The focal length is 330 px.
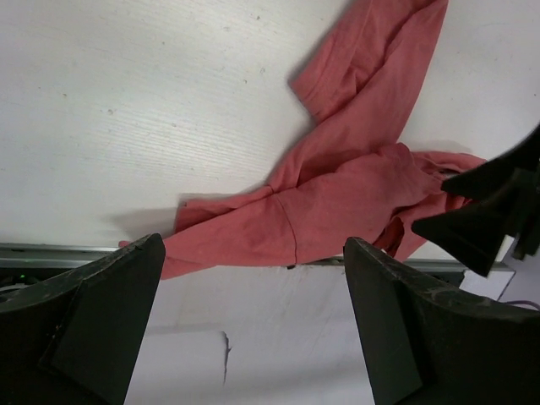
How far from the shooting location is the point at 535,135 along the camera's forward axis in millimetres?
303

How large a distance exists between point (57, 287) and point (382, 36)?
0.365 meters

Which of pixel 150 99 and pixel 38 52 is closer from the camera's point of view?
pixel 38 52

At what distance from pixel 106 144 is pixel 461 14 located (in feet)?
1.376

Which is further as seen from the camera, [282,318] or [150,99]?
[282,318]

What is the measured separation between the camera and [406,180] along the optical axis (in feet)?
1.252

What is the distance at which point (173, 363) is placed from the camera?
1.451ft

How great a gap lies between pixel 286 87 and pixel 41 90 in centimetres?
21.3

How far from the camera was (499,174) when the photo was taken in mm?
337

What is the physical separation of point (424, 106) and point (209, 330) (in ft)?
1.324

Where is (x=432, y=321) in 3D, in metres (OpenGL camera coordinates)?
(0.035, -0.026, -0.071)

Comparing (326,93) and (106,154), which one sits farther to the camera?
(326,93)

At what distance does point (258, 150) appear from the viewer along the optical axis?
354mm

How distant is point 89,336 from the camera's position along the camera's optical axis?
0.088 meters

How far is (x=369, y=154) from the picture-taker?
37.0cm

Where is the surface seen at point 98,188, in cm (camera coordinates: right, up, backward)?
(-15.7, 1.3, -30.0)

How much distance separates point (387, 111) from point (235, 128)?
0.563 feet

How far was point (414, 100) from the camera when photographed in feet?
1.268

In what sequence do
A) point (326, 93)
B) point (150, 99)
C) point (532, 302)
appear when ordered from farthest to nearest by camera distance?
point (532, 302), point (326, 93), point (150, 99)

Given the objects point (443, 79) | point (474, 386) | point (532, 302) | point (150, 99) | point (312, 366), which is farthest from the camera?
point (532, 302)

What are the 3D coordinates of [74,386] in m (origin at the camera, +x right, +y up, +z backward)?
(-0.050, -0.047, -0.082)

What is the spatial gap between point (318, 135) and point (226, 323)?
0.272 metres

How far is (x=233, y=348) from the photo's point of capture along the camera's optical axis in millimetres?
475
